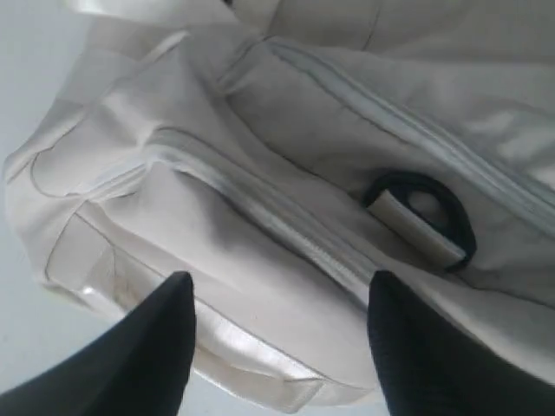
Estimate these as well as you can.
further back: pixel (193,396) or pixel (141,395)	Pixel (193,396)
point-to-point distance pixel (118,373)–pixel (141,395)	0.013 meters
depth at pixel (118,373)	0.071 meters
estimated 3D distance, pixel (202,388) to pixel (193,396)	0.009 meters
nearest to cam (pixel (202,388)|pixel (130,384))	Pixel (130,384)
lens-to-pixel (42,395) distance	0.064 meters
